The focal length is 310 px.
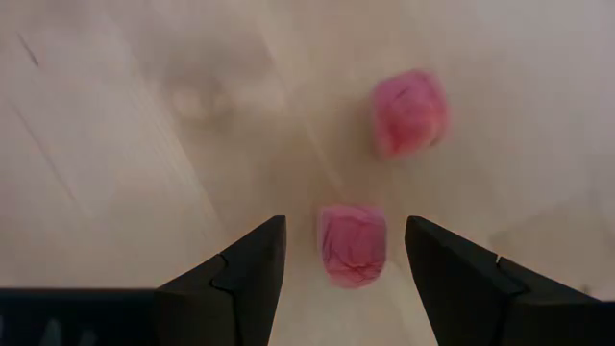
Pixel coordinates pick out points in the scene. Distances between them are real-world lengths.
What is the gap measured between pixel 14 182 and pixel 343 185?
12.1cm

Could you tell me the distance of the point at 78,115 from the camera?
112 mm

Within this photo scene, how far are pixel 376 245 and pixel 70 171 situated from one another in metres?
0.11

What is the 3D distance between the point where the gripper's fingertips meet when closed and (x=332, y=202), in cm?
1.3

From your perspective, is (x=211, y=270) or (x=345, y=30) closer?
(x=211, y=270)

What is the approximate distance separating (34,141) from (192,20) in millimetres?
73

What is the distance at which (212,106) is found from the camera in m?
0.12

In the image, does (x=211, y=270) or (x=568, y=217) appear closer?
(x=211, y=270)

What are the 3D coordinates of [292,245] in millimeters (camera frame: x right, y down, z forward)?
(-7, 27, 120)

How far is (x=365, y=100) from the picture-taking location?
118 mm

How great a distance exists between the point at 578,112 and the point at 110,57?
0.18 meters

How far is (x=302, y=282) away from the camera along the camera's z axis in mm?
121

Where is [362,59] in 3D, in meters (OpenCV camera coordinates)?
(0.020, -0.044, 0.117)

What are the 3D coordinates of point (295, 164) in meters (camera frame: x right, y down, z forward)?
(-0.006, -0.004, 0.118)

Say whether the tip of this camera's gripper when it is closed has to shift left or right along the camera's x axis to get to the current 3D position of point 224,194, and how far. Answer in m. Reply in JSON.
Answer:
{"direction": "left", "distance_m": 0.042}

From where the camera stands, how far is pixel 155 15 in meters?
0.11

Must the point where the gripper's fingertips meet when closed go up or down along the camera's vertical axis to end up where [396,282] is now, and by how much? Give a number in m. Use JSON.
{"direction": "down", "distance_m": 0.023}

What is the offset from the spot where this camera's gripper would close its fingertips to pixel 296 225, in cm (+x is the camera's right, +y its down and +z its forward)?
(-1.5, 0.0, 1.0)

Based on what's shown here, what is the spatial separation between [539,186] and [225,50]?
0.437 ft

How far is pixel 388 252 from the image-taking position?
0.12m

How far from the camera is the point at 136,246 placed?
116 millimetres

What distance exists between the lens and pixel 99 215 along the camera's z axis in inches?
4.53

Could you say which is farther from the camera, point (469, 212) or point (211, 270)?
point (469, 212)

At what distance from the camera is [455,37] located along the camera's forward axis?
0.12m

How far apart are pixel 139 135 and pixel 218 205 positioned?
0.126 ft
